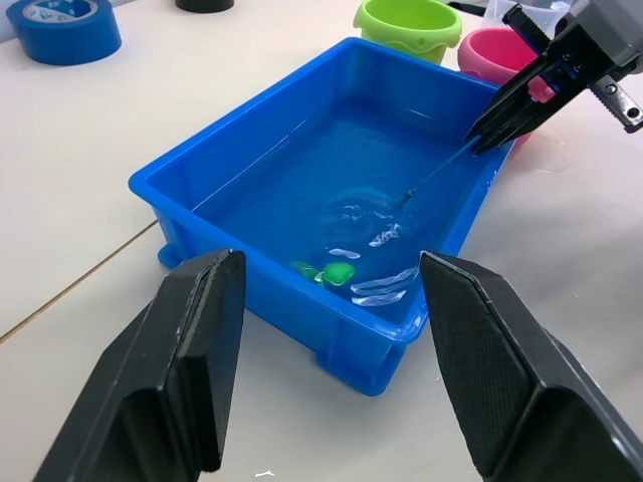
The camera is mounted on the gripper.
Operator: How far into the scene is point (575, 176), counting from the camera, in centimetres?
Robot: 37.6cm
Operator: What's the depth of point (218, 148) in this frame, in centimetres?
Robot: 27.6cm
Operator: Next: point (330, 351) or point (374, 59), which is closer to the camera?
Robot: point (330, 351)
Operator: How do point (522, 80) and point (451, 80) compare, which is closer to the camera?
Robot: point (522, 80)
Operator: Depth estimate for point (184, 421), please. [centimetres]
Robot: 6.0cm
